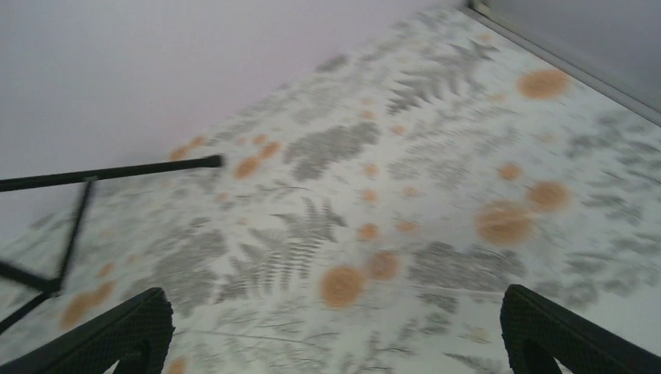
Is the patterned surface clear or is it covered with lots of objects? The patterned surface is mostly clear.
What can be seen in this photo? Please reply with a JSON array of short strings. ["white surface with a grey leaf and orange spot pattern", "black thin-barred frame", "two dark gripper fingertips", "plain pale surface at the upper left", "pale panel at the upper right"]
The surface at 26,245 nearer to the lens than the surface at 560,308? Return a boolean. False
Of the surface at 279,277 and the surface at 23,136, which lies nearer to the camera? surface at 279,277
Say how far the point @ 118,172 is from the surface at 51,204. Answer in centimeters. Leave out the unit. 33.1
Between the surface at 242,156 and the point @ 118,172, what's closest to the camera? point @ 118,172
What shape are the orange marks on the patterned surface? Roughly round spots
